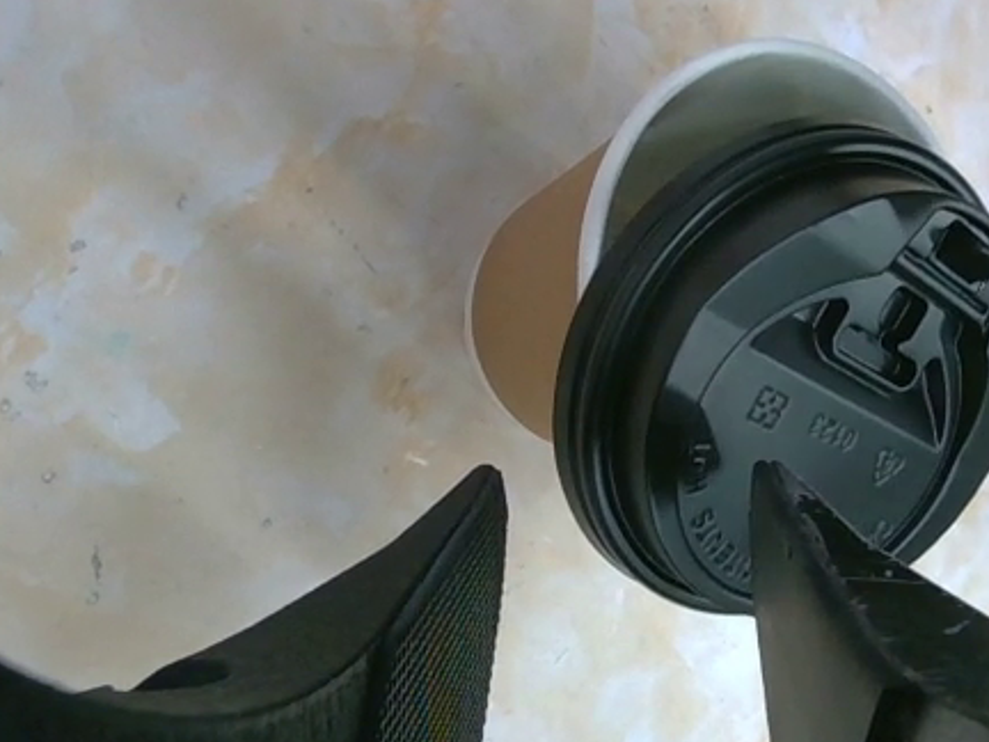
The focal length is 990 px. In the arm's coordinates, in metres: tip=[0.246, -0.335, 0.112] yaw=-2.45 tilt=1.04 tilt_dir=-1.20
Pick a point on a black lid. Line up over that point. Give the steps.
Black lid: pixel (802, 335)
Where the gripper would land: (625, 488)
Offset right in the picture ~ 0.023 m
Offset up in the picture ~ 0.023 m
Picture right, in the arm's axes = (cos(yaw), sin(yaw)) = (cos(-2.45), sin(-2.45)) = (-0.770, -0.638)
Picture up, in the arm's axes = (-sin(yaw), cos(yaw)) = (0.638, -0.770)
Move = offset right * picture right + offset up * picture up = 0.023 * (-0.770, -0.638) + 0.023 * (0.638, -0.770) = (-0.003, -0.032) m
Goal = tip + move = (0.246, -0.335) + (-0.003, -0.032) = (0.243, -0.367) m
Distance to move = sqrt((-0.003)**2 + (-0.032)**2) = 0.032 m
Lined up before moving (within 0.02 m)? 0.032 >= 0.02, so no
